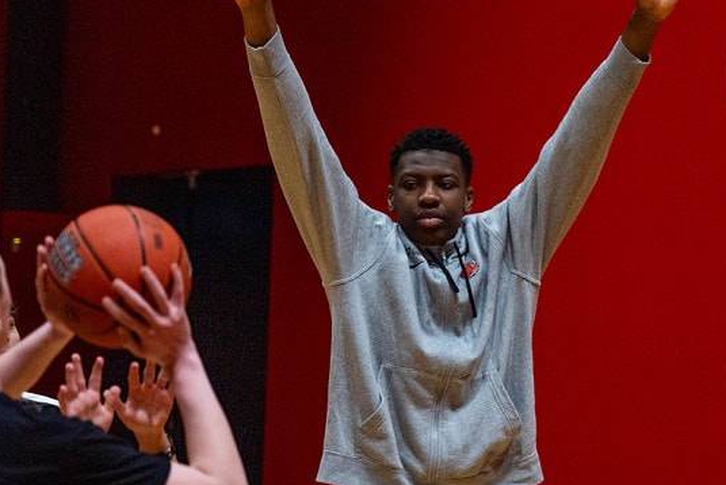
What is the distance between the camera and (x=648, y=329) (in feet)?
37.9

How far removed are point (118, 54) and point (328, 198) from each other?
483 inches

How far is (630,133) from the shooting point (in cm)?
1182

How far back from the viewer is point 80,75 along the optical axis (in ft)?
62.6

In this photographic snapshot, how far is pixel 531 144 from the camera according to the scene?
12809 millimetres

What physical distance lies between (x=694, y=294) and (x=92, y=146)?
823cm

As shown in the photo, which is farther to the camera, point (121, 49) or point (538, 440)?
point (121, 49)

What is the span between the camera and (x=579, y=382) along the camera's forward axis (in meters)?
12.1

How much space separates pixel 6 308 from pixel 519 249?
2.15 metres

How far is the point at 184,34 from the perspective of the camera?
1744 cm

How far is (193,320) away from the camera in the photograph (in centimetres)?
1752

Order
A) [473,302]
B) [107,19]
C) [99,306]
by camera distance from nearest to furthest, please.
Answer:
[99,306] → [473,302] → [107,19]

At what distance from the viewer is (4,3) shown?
19130 millimetres

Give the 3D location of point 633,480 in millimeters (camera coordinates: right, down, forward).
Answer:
(1091, 960, 11566)

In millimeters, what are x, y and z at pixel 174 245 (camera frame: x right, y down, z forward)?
(-316, 6, 4800)

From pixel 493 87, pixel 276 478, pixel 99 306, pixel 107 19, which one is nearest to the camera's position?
pixel 99 306

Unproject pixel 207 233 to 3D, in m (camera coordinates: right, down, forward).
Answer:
(-0.95, -0.05, 17.49)

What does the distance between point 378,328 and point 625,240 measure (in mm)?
5490

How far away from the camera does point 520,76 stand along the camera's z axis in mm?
12939

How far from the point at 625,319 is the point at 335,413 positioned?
17.9ft

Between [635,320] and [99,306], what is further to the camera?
[635,320]

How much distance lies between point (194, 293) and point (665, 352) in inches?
262

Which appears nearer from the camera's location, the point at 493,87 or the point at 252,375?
the point at 493,87
